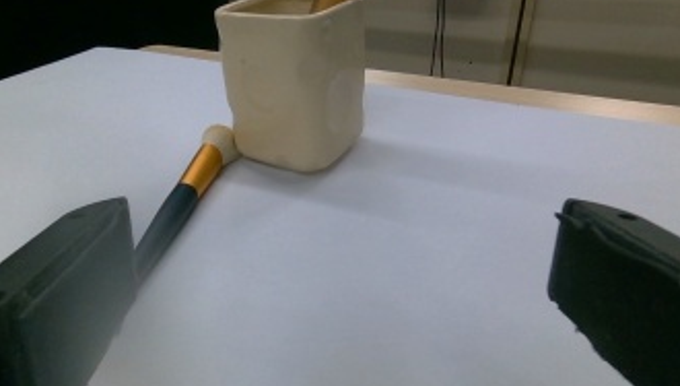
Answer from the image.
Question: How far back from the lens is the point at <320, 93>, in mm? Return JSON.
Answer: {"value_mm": 280}

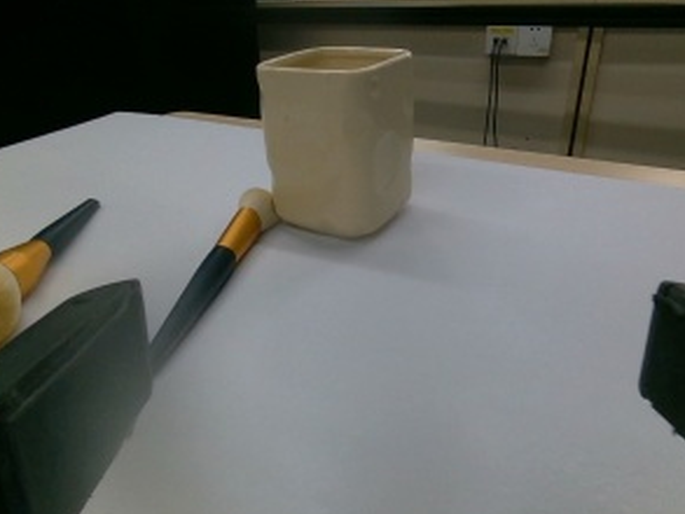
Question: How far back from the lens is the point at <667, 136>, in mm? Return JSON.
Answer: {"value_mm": 1333}

